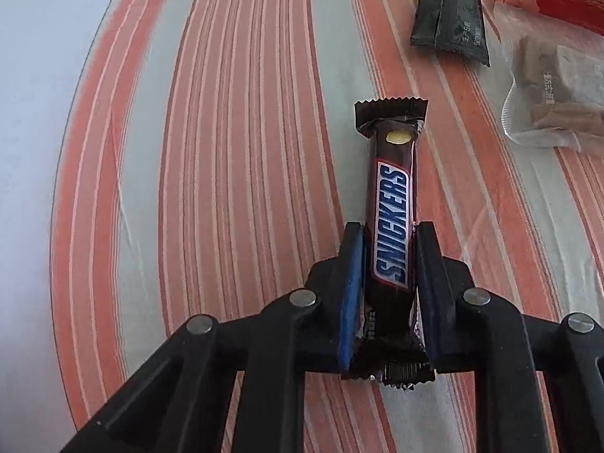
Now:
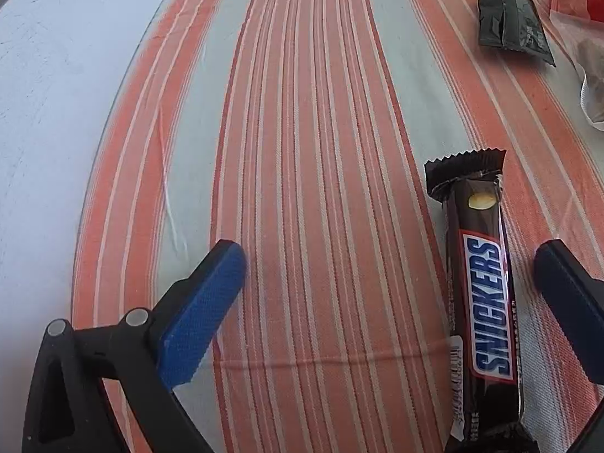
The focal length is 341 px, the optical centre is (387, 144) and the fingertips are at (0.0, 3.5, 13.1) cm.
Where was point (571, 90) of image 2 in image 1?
[502, 92]
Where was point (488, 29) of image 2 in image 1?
[423, 24]
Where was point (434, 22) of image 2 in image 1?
[371, 14]
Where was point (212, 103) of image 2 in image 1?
[158, 103]
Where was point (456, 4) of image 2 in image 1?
out of view
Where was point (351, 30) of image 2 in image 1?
[288, 23]
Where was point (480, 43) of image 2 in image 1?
[412, 41]
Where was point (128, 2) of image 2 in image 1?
[80, 0]
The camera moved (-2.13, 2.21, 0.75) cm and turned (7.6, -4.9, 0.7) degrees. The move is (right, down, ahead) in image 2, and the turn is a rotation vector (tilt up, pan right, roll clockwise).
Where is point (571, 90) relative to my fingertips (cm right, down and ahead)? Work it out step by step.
Match in image 1: (502, 92)
Lens distortion: too large to triangulate
Depth by eye ≈ 16.0 cm
Right of the camera ≈ 9.7 cm
Down from the camera ≈ -2.9 cm
From the fingertips = (right, down, depth) − fingertips = (9.7, -2.9, 16.0) − (0.0, 3.5, 13.1) = (9.7, -6.4, 2.9) cm
Between the fingers? no
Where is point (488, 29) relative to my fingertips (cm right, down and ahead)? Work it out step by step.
Match in image 1: (423, 24)
Lens distortion: too large to triangulate
Depth by eye ≈ 17.3 cm
Right of the camera ≈ 5.5 cm
Down from the camera ≈ -6.3 cm
From the fingertips = (right, down, depth) − fingertips = (5.5, -6.3, 17.3) − (0.0, 3.5, 13.1) = (5.5, -9.8, 4.2) cm
Between the fingers? no
